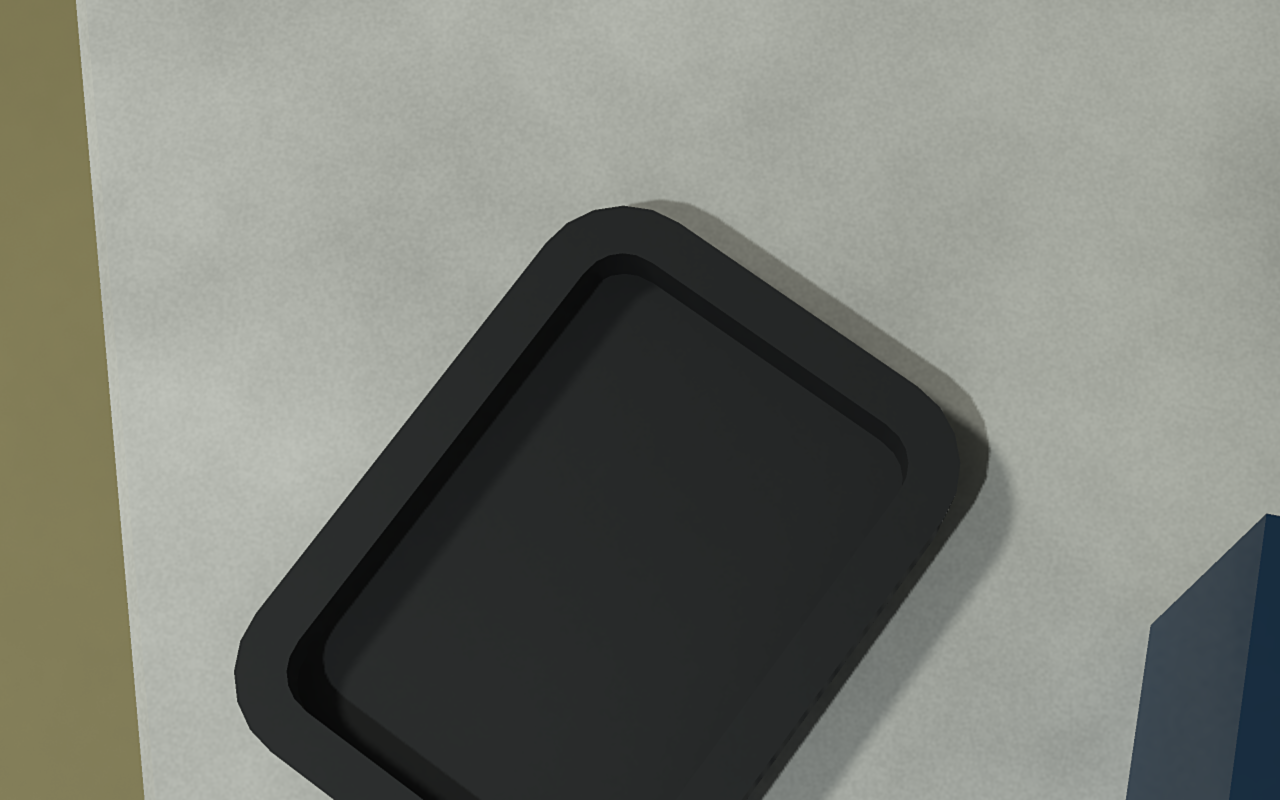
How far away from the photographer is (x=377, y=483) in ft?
1.159

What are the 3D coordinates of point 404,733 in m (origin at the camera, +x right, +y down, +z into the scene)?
(-0.034, 0.049, 0.353)

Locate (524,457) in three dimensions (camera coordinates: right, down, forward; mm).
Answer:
(-17, 9, 364)

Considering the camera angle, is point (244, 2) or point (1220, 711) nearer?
point (1220, 711)

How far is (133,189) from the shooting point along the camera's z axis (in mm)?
380

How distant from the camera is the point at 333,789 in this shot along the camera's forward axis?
34.2 centimetres

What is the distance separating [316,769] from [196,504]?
0.048 m

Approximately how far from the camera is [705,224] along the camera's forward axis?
37.6 centimetres

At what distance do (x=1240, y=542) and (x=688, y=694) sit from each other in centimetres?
9.0

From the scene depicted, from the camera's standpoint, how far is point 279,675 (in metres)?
0.346

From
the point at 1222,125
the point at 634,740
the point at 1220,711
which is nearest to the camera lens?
the point at 1220,711

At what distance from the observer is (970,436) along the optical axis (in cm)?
36.7

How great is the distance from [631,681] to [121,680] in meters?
0.663

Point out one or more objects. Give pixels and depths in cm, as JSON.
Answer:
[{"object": "tray", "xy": [604, 542], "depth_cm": 36.0}]

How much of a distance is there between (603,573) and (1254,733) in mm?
111

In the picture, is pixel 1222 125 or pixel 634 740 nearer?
pixel 634 740

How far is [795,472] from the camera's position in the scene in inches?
14.27

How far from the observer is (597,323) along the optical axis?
0.369 m
